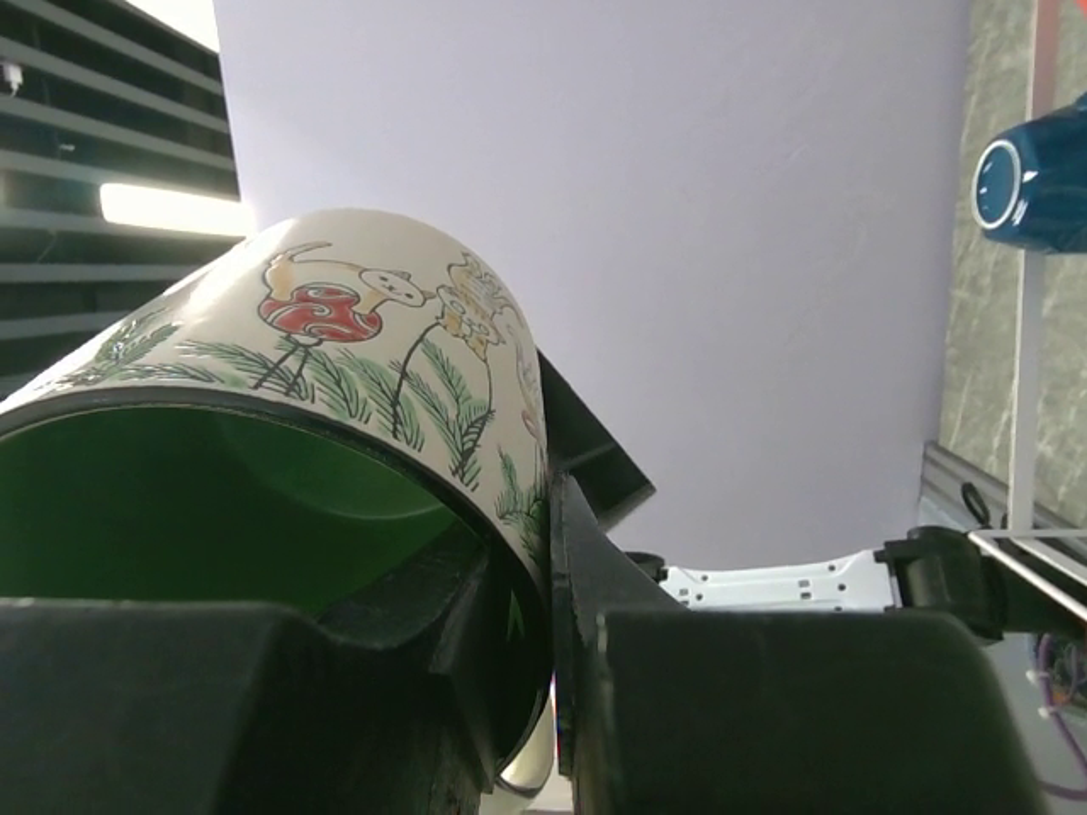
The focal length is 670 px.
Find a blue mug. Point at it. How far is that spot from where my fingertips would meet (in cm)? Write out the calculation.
Where the fingertips would meet: at (533, 487), depth ≈ 14.9 cm
Blue mug: at (1028, 196), depth ≈ 33.7 cm
Forward = object depth − fingertip depth = 33.7 − 14.9 = 18.8 cm
Right of the fingertips ≈ 24.6 cm
Down from the fingertips ≈ -12.5 cm
Total distance = √(forward² + right² + down²) = √(18.8² + 24.6² + (-12.5)²) = 33.4 cm
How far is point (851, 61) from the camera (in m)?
0.732
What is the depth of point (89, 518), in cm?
12.6
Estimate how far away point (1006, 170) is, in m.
0.353
